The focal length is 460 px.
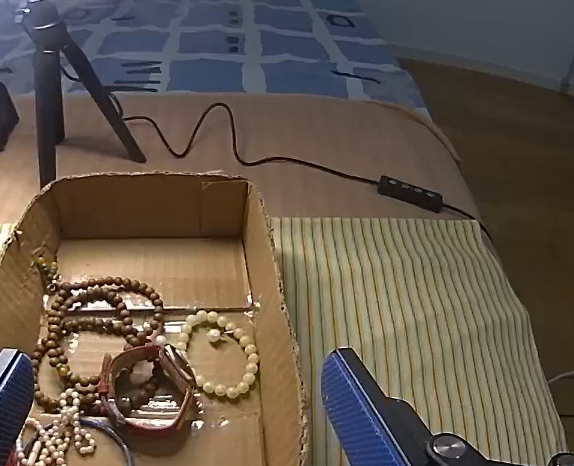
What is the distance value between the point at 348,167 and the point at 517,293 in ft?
1.925

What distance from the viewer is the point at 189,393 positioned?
254mm

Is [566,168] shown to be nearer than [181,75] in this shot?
No

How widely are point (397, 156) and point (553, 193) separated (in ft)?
2.883

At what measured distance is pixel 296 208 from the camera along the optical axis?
427 mm

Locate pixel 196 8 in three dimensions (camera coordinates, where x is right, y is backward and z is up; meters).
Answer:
(-0.177, -0.904, 0.490)

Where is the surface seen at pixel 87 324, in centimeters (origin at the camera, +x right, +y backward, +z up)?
(-13.6, -29.4, -6.5)

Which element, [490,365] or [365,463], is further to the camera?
[490,365]

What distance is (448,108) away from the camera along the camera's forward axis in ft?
4.536

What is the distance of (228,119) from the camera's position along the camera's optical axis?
528mm

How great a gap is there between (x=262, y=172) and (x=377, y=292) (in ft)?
0.586

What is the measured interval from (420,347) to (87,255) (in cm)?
26.7

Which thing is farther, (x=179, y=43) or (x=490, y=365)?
(x=179, y=43)

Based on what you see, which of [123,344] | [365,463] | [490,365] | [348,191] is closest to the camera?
[365,463]

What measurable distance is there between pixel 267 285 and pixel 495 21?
173.0 centimetres

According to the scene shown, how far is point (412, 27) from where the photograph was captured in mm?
1559

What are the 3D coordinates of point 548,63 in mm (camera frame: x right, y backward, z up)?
(1156, -1640, 691)

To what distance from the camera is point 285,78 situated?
0.656 metres

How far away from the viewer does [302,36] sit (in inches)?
32.32

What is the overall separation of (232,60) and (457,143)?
0.790 metres

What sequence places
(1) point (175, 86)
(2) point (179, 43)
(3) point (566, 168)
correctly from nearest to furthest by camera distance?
(1) point (175, 86), (2) point (179, 43), (3) point (566, 168)

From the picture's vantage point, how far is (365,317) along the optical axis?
1.111 ft

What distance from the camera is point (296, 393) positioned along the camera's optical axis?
0.749ft
